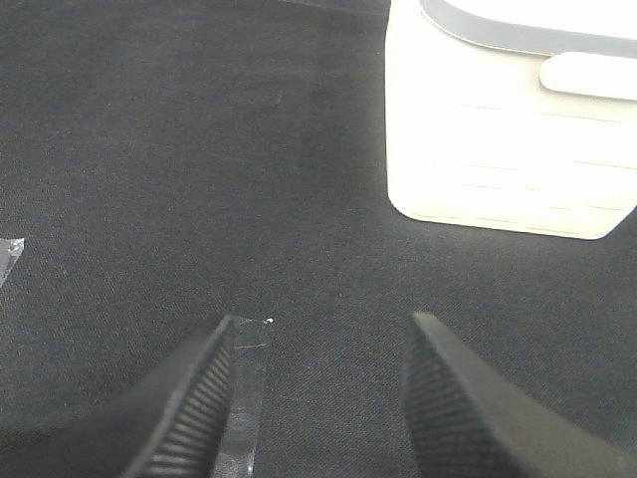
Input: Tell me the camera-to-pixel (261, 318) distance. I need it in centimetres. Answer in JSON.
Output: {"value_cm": 38.5}
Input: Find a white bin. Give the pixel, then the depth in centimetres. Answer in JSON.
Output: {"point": [498, 130], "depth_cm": 36.5}
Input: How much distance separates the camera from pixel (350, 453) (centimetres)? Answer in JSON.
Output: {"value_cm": 33.0}
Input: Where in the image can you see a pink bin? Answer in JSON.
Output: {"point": null}
